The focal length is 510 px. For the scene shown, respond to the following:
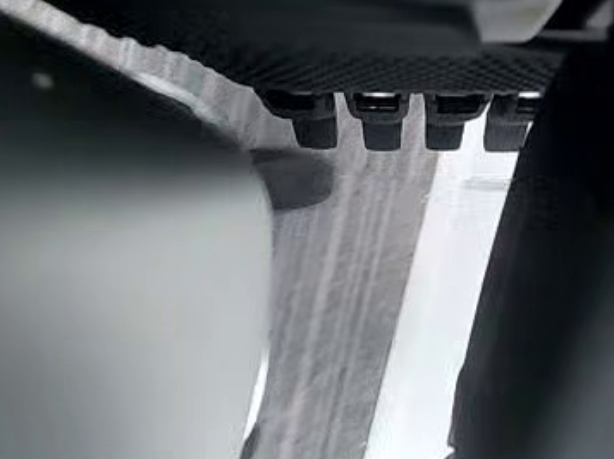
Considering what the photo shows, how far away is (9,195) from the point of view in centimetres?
9.5

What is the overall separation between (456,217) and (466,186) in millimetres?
35

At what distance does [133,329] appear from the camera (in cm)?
11.0

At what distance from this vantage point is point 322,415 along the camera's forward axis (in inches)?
25.83

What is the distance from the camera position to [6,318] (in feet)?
0.30

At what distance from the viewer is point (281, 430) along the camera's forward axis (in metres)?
0.65

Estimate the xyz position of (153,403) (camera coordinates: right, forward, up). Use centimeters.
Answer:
(-3.0, 11.4, -3.6)

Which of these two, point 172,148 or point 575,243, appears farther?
point 172,148

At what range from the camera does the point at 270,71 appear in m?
0.08

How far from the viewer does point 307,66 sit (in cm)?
7.4

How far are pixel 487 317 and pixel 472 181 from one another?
454mm

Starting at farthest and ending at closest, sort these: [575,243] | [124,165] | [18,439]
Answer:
[124,165]
[18,439]
[575,243]

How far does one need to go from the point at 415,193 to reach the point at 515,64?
22.96 inches

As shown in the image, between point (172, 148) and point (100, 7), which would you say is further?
point (172, 148)

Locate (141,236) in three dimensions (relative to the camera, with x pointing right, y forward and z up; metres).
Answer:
(-0.032, 0.113, -0.001)

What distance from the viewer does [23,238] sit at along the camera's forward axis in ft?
0.31

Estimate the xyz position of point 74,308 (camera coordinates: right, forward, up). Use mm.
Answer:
(-39, 100, -14)

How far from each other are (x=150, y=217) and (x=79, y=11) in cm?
5.3

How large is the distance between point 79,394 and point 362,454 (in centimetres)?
63.2

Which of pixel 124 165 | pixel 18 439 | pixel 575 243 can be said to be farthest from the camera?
pixel 124 165

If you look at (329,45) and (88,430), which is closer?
(329,45)

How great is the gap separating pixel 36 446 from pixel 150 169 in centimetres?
5.5

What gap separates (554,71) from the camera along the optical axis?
0.06 m
